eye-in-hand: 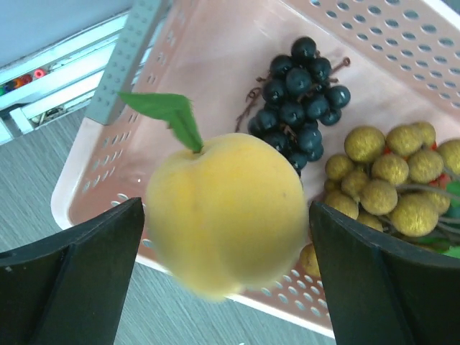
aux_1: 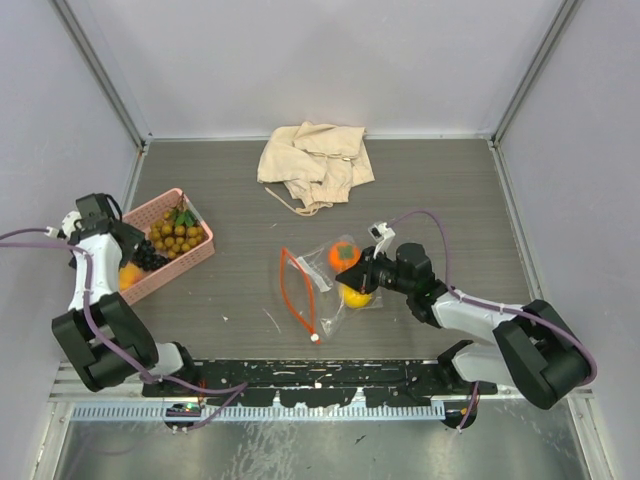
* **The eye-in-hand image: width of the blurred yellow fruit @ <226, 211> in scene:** 3.0 in
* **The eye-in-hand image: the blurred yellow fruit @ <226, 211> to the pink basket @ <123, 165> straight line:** 5.5 in
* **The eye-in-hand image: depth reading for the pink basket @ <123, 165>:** 8.9 in
